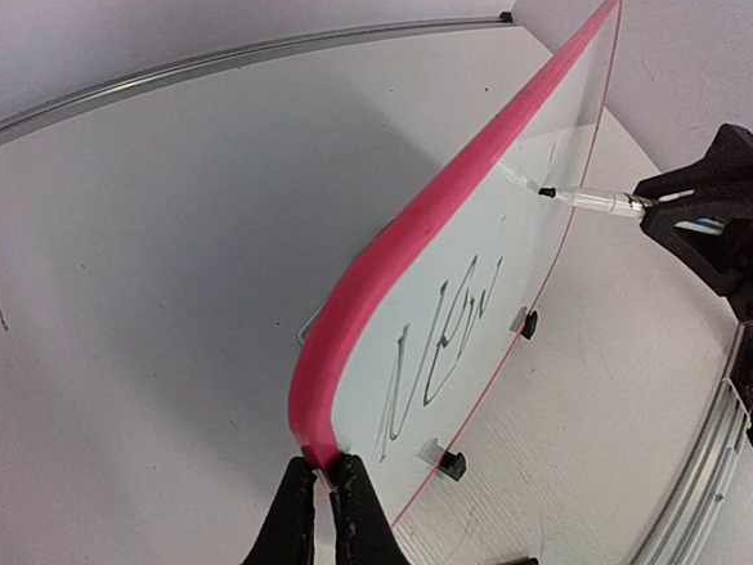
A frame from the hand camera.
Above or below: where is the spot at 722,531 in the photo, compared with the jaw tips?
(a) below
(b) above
(a) below
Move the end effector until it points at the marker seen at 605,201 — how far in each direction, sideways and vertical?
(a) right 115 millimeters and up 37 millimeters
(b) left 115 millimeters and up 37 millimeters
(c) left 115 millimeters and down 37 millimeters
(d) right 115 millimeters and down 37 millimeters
(a) right 115 millimeters and up 37 millimeters
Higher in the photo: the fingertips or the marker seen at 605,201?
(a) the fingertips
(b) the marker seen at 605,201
(b) the marker seen at 605,201
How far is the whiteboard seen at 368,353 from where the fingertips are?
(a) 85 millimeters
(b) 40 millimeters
(b) 40 millimeters
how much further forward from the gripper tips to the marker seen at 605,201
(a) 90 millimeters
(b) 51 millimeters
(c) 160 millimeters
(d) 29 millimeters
(a) 90 millimeters
